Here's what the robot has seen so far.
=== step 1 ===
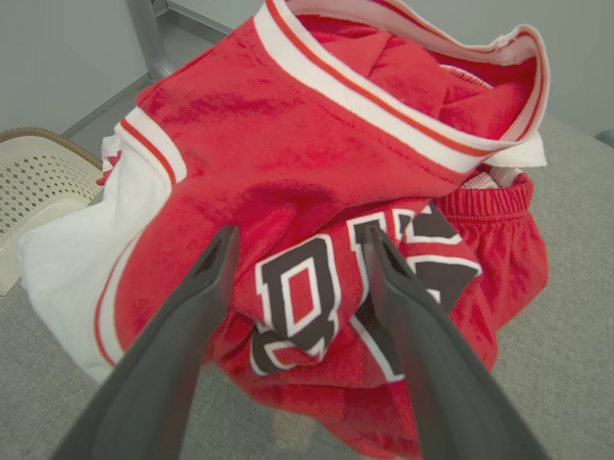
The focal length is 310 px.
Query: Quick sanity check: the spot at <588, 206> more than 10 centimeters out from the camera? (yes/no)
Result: yes
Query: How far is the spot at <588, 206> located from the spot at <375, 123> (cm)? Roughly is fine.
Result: roughly 23 centimeters
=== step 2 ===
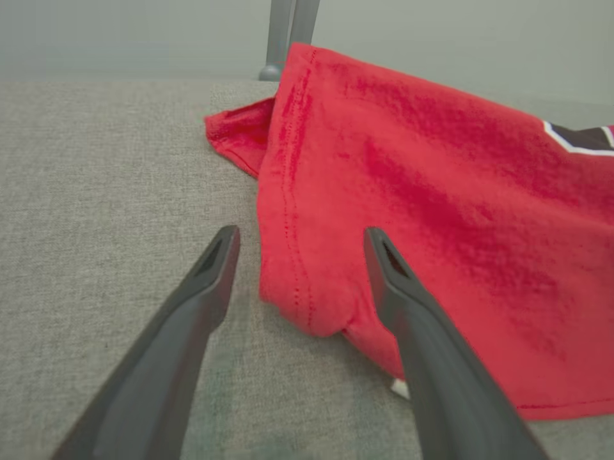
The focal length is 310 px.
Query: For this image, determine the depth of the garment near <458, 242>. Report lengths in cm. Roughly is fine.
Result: roughly 16 centimeters
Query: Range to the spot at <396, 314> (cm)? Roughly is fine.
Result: roughly 8 centimeters
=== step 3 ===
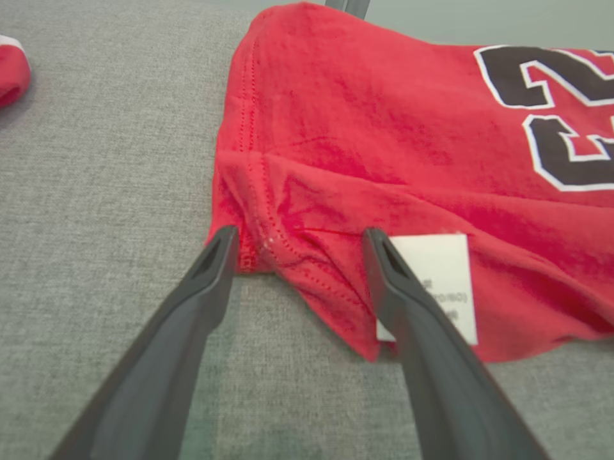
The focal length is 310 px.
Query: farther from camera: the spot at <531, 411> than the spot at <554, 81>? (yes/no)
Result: no
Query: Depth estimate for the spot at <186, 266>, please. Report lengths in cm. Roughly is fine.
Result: roughly 11 centimeters
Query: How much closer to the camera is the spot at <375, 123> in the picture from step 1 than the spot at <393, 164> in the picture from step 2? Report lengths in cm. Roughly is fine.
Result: 5 centimeters
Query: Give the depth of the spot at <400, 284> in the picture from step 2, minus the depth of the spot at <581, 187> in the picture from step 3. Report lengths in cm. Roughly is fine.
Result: -5 centimeters
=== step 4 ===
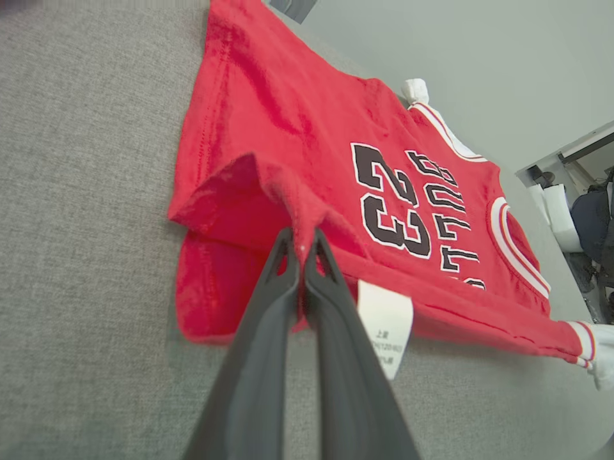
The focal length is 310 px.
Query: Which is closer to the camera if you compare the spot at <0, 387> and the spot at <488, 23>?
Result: the spot at <0, 387>
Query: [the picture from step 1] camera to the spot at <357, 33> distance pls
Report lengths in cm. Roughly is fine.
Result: roughly 16 centimeters
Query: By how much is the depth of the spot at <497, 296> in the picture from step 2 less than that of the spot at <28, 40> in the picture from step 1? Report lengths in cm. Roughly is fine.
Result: 23 centimeters
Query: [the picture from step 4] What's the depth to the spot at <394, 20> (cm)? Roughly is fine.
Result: roughly 63 centimeters
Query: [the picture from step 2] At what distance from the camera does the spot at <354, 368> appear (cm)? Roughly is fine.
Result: roughly 13 centimeters
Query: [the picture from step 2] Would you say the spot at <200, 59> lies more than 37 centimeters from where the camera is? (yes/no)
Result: yes
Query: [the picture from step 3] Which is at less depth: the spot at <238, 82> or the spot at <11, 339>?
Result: the spot at <11, 339>
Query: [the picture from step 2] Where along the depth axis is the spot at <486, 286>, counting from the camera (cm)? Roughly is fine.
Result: roughly 16 centimeters
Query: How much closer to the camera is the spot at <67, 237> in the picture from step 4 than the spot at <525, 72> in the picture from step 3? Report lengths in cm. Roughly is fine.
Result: 3 centimeters
